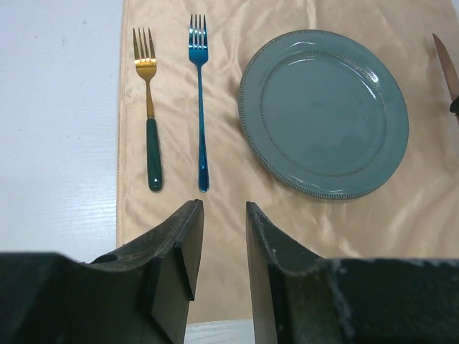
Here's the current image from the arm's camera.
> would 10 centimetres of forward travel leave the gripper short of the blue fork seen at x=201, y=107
yep
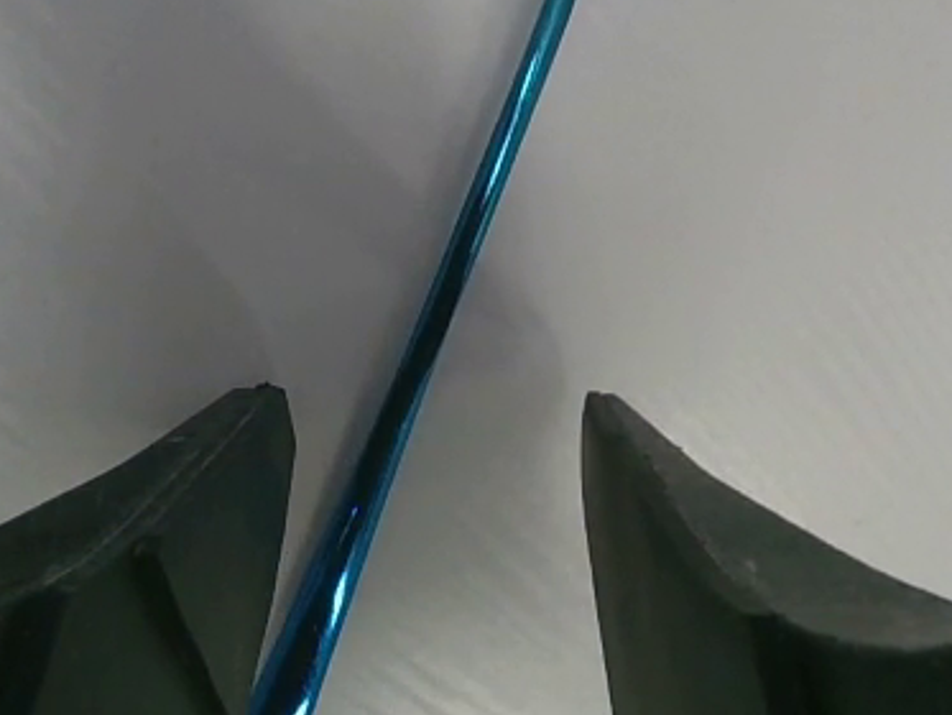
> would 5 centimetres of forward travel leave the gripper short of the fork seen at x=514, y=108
nope
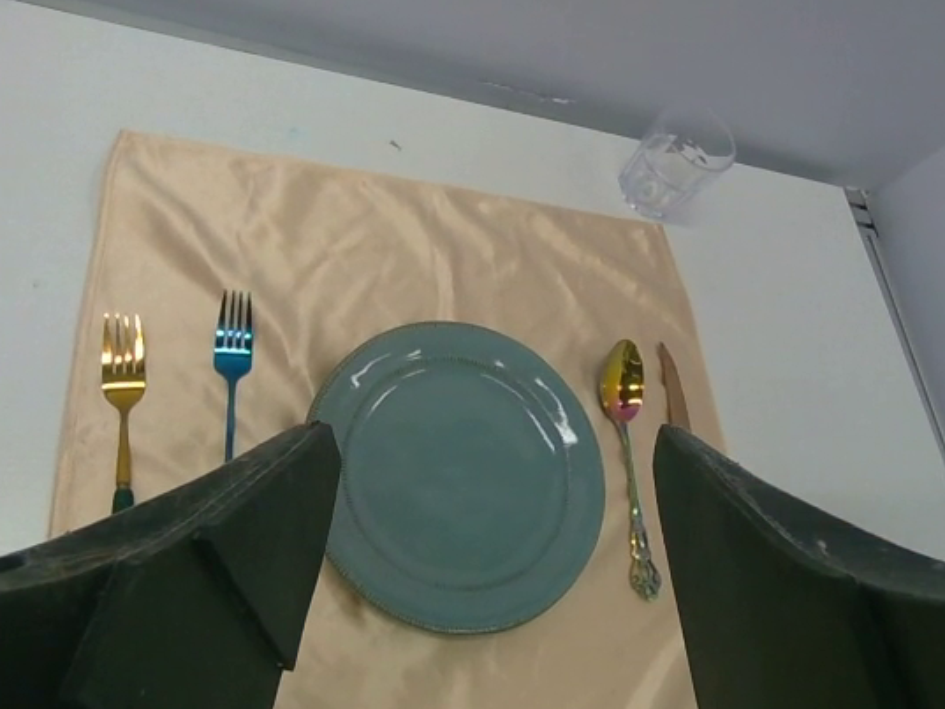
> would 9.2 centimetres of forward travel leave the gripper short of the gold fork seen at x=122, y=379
yep
